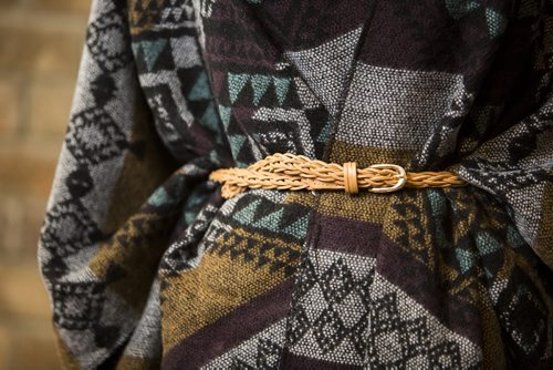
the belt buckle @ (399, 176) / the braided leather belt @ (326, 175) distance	3 inches.
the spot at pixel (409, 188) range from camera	40 inches.
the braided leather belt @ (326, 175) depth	40 inches.
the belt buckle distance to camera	39 inches.
